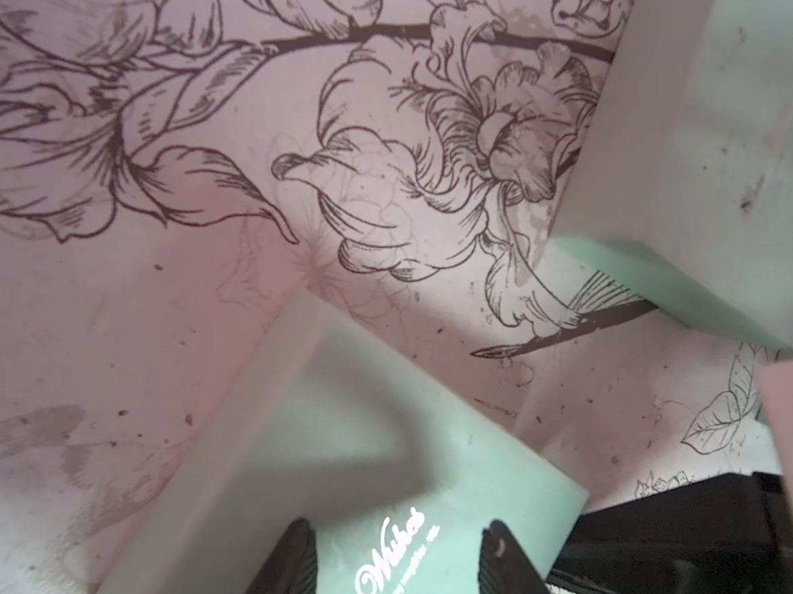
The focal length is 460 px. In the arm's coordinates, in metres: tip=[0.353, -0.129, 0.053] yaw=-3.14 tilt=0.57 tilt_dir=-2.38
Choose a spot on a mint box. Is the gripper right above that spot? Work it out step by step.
Mint box: at (339, 440)
Going straight down, the gripper lands at: (384, 523)
Error right in the image ~ -0.011 m
Error up in the image ~ 0.020 m
Image right, in the arm's axes = (cos(yaw), sin(yaw)) = (cos(-3.14), sin(-3.14)) = (-1.000, -0.002)
Image up, in the arm's axes = (-sin(yaw), cos(yaw)) = (0.002, -1.000)
Move = error right * image right + error up * image up = -0.011 * (-1.000, -0.002) + 0.020 * (0.002, -1.000) = (0.011, -0.020) m
New position = tip + move = (0.353, -0.129) + (0.011, -0.020) = (0.364, -0.149) m
Distance to move = sqrt(0.011**2 + (-0.020)**2) = 0.023 m
Lined up (within 0.02 m)? 0.023 >= 0.02, so no
